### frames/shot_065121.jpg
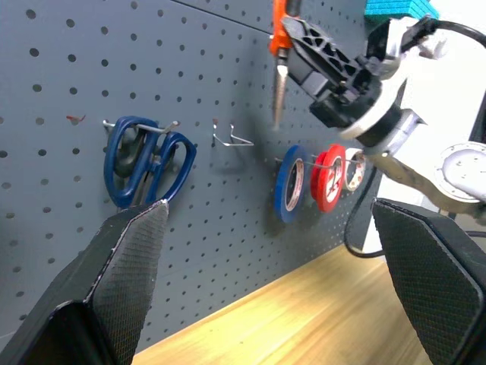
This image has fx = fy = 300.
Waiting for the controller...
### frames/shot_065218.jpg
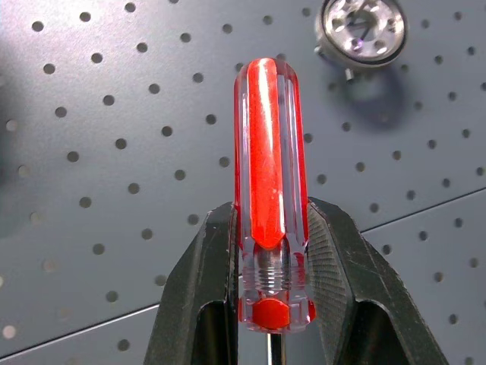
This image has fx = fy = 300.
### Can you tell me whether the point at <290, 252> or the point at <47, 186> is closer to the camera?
the point at <290, 252>

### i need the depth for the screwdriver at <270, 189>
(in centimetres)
8.8 centimetres

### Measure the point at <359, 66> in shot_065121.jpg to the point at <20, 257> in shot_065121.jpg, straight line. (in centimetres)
32.3 centimetres

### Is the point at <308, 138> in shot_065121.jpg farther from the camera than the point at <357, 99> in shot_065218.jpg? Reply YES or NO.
YES

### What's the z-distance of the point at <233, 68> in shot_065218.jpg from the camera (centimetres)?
20.1 centimetres

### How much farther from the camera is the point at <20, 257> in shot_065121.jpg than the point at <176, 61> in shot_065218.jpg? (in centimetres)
4.1 centimetres

